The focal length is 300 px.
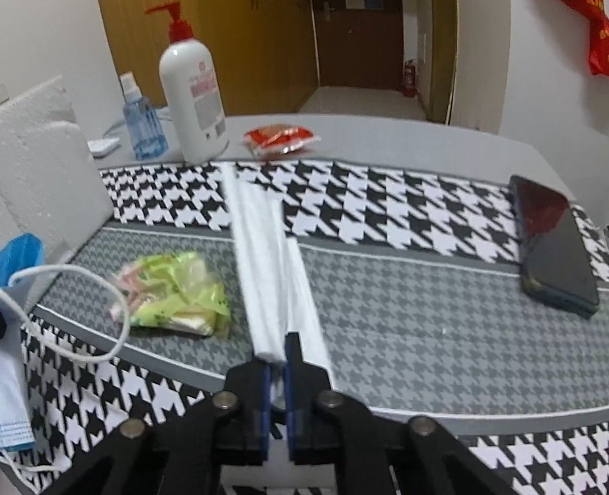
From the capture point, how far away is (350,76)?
3.275 meters

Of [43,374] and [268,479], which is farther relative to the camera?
[43,374]

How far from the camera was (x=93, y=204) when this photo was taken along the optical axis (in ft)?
0.792

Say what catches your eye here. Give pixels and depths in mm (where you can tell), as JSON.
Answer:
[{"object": "green-and-pink crumpled packet", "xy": [177, 297], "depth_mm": 159}, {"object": "white pump bottle", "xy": [194, 101], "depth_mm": 282}, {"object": "red packet", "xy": [280, 140], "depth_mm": 308}, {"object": "dark phone", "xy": [555, 248]}, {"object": "blue spray bottle", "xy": [142, 125], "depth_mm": 344}]

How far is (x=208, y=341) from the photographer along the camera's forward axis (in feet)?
0.533

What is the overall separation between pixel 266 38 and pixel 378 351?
2234 millimetres

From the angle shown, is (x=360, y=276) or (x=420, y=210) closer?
(x=360, y=276)

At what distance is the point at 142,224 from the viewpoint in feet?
0.834

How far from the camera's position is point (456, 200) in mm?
250

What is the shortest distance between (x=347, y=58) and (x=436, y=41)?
146.8 cm

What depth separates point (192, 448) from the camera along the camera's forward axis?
0.185ft

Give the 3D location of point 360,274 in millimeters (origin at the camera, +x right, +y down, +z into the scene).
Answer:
(36, 17, 194)

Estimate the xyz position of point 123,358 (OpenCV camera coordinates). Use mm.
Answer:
(-111, 68, 152)

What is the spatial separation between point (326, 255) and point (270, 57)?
7.151ft

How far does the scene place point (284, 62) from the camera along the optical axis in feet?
7.087

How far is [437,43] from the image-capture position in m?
1.908

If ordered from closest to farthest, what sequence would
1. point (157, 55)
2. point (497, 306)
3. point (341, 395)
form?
point (341, 395) < point (497, 306) < point (157, 55)

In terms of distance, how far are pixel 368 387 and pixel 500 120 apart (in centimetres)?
125.9
